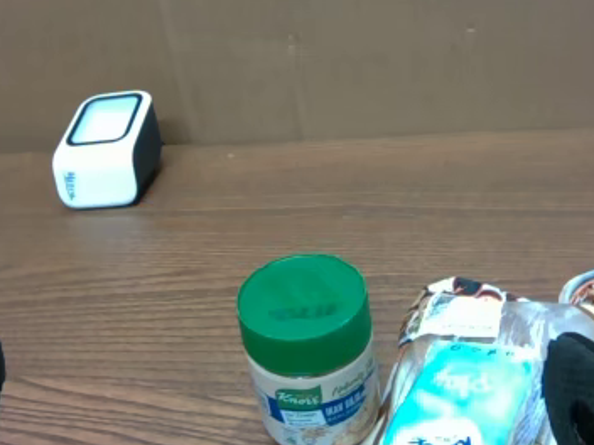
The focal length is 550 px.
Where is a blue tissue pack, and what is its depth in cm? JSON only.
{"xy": [458, 405], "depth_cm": 22.0}
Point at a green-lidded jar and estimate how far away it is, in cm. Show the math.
Position in the image: (306, 351)
Endpoints: (248, 363), (372, 347)
Apparent size = √((372 - 248)² + (363 - 347)²) = 125 px
Real size ≈ 5.9 cm
Distance = focal length · real size / apparent size = 550 · 5.9 / 125 = 26.0 cm
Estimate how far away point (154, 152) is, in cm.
63.0
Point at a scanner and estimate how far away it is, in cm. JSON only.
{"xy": [107, 149], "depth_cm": 55.8}
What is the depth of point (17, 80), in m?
0.74
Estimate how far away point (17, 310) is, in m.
0.43
